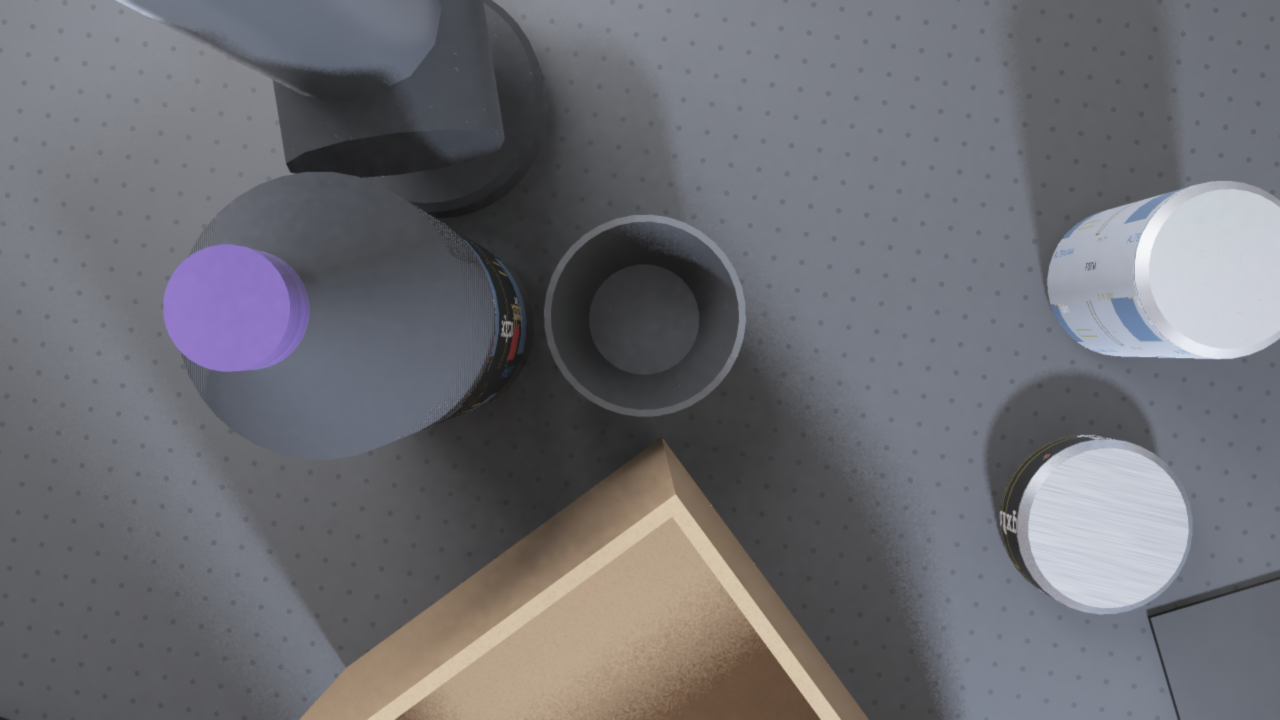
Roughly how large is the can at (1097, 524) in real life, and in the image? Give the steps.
Real span ≈ 8.8 cm
Endpoints: (1004, 493), (1187, 554)
Apparent span = sqrt((1187 - 1004)^2 + (554 - 493)^2) = 193 px
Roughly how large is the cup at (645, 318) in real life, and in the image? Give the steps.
Real span ≈ 8.8 cm
Endpoints: (645, 215), (645, 416)
Apparent span = 416 - 215 = 201 px
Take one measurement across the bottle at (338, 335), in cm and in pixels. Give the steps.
Real span ≈ 8.5 cm
Endpoints: (269, 449), (417, 207)
Apparent span = sqrt((417 - 269)^2 + (449 - 207)^2) = 284 px
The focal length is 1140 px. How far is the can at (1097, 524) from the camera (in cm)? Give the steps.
Depth = focal length * real span / apparent span = 1140 * 8.8 / 193 = 52.0 cm
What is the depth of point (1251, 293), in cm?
47.0
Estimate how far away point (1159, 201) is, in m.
0.48
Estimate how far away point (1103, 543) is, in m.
0.55
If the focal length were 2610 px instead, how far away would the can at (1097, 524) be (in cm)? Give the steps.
Depth = focal length * real span / apparent span = 2610 * 8.8 / 193 = 119.0 cm
